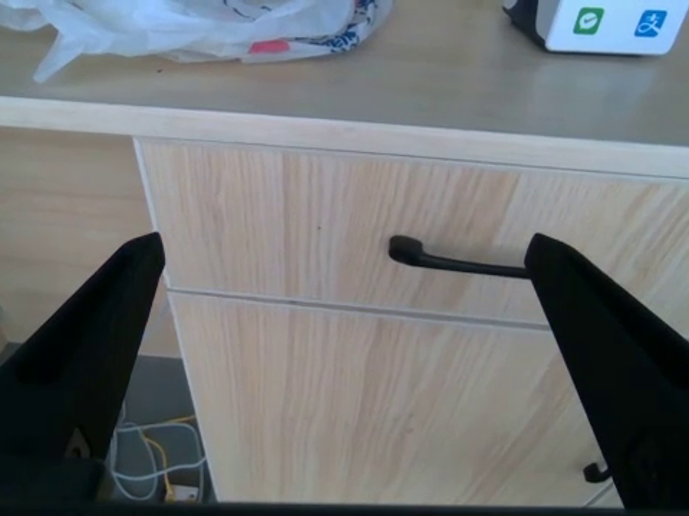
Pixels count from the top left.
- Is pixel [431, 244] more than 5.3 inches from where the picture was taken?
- yes
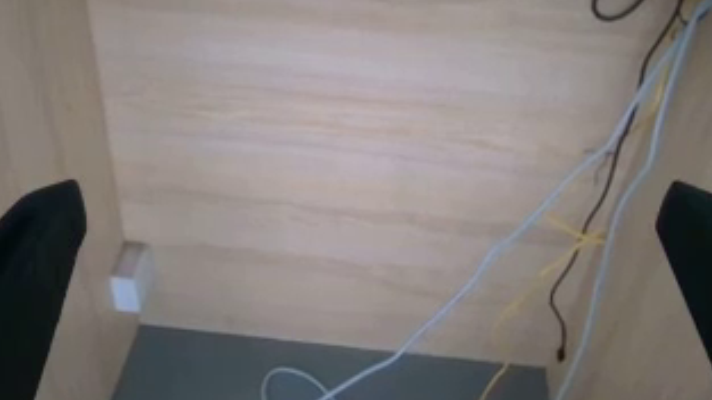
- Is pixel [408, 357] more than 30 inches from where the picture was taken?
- yes
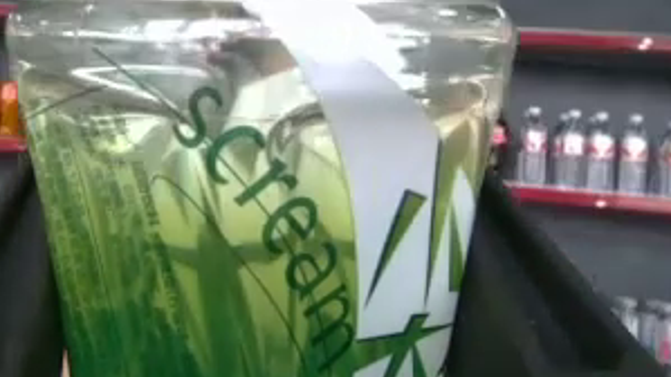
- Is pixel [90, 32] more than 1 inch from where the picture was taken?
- yes
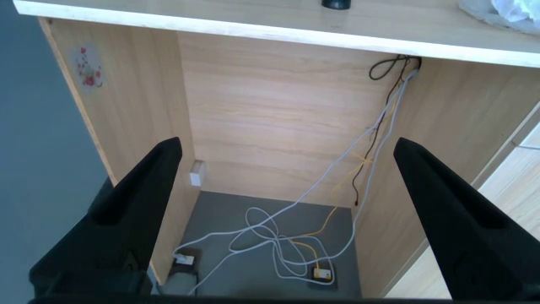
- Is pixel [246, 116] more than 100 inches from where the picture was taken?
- no
